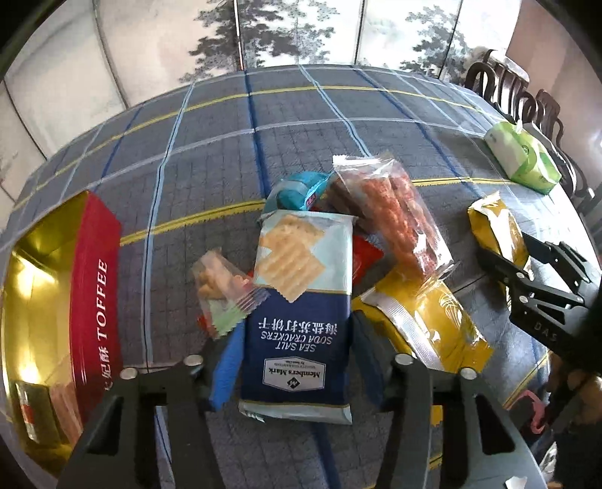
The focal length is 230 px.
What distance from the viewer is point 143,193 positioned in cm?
18.3

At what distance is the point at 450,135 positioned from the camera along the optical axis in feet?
0.795

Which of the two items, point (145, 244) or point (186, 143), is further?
point (186, 143)

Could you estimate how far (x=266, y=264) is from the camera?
120 millimetres

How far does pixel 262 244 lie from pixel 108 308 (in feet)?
0.414

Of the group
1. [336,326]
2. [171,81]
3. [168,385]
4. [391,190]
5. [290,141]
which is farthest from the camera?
[171,81]

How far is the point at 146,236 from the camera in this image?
6.36 inches

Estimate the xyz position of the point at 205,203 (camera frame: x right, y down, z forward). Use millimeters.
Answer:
(-77, -43, 175)

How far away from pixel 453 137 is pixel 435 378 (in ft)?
1.051

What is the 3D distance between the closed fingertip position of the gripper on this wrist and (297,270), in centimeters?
3.0

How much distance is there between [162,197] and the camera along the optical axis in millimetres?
180

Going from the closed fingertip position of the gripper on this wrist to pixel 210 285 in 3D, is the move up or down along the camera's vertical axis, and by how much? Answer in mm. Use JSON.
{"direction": "up", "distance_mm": 19}

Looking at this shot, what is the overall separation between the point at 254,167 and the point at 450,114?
0.350 meters

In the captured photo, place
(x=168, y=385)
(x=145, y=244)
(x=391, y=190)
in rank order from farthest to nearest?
(x=145, y=244), (x=391, y=190), (x=168, y=385)

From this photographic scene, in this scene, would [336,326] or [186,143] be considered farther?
[186,143]

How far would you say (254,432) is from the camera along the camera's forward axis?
103 mm

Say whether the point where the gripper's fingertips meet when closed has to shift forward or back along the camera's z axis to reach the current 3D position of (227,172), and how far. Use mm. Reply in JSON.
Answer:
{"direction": "forward", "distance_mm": 61}

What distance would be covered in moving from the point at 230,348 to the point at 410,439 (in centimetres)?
7.3

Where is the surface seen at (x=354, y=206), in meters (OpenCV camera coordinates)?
(0.038, -0.034, 0.156)

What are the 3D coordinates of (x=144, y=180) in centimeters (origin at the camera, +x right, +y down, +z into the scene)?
(-16.1, -7.8, 19.1)

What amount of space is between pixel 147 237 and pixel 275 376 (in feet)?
0.490

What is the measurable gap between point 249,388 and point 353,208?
129 mm

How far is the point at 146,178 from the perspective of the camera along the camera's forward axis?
0.193 meters

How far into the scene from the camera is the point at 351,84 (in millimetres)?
293

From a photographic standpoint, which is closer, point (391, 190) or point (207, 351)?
point (207, 351)

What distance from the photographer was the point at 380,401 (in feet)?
0.203

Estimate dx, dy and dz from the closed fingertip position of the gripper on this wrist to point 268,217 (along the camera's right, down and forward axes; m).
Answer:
(-0.018, -0.057, 0.002)
